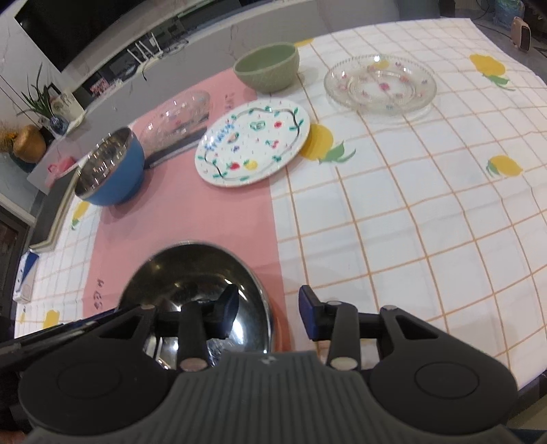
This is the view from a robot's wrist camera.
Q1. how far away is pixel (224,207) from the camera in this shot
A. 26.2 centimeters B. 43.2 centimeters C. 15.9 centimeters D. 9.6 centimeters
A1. A

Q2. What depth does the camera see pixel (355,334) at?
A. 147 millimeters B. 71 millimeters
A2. B

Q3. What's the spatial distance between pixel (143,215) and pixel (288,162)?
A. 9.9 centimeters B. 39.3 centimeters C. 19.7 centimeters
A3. C

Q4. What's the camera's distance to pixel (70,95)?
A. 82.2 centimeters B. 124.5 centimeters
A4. B

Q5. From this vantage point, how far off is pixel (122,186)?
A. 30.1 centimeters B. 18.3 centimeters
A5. A

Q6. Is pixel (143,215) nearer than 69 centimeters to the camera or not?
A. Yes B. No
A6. A

